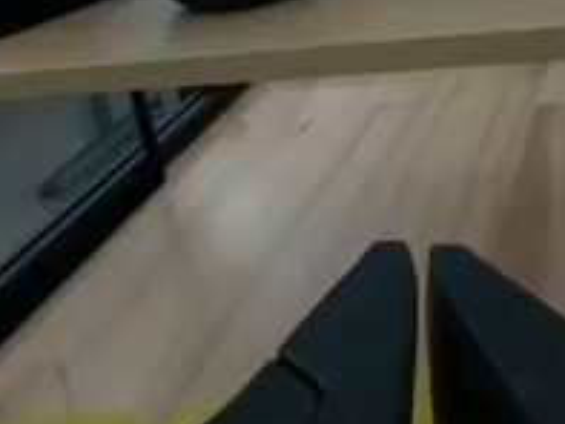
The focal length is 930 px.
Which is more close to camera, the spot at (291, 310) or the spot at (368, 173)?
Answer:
The spot at (291, 310).
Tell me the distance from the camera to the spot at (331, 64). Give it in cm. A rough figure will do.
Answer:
~33 cm.
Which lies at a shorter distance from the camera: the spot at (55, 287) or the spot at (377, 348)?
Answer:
The spot at (377, 348).
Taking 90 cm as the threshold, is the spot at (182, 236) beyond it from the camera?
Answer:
No.
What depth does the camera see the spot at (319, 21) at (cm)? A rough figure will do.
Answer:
~36 cm.
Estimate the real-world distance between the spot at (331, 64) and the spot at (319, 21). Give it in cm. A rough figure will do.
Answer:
~3 cm.
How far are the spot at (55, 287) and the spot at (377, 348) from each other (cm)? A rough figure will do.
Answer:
~46 cm.
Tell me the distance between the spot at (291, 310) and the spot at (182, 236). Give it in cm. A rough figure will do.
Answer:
~12 cm.
